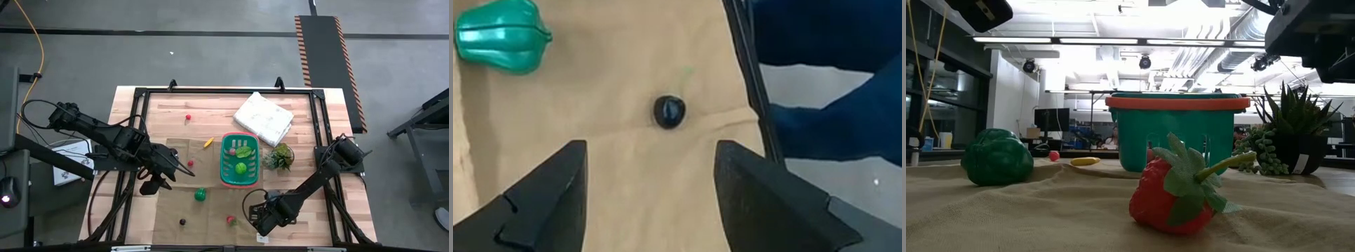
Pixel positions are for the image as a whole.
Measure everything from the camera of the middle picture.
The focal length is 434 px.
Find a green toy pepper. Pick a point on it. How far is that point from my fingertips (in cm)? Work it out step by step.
Where the fingertips would meet: pixel (659, 163), depth ≈ 11.0 cm
Green toy pepper: pixel (501, 35), depth ≈ 26.1 cm
Forward = object depth - fingertip depth = 26.1 - 11.0 = 15.1 cm
Right of the fingertips ≈ -8.1 cm
Down from the fingertips ≈ -5.1 cm
Total distance = sqrt(forward^2 + right^2 + down^2) = sqrt(15.1^2 + (-8.1)^2 + (-5.1)^2) = 17.9 cm
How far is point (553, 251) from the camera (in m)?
0.070
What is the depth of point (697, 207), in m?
0.326
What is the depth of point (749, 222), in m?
0.085
